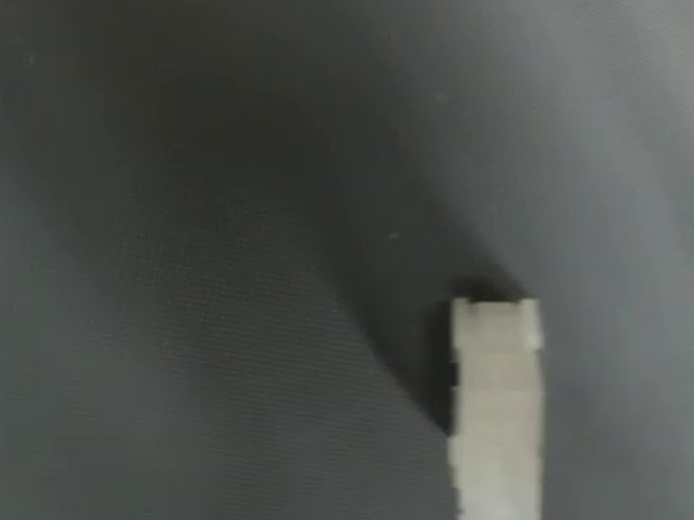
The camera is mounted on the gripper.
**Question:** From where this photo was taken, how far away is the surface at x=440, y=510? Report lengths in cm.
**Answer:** 15.0

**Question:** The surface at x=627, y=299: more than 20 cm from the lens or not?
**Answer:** no

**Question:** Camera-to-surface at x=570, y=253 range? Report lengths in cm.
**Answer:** 13.3

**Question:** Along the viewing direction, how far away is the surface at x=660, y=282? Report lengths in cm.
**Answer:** 13.4

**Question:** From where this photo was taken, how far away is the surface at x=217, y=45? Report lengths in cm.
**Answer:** 12.8

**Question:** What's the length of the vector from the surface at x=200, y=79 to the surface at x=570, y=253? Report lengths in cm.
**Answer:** 5.7

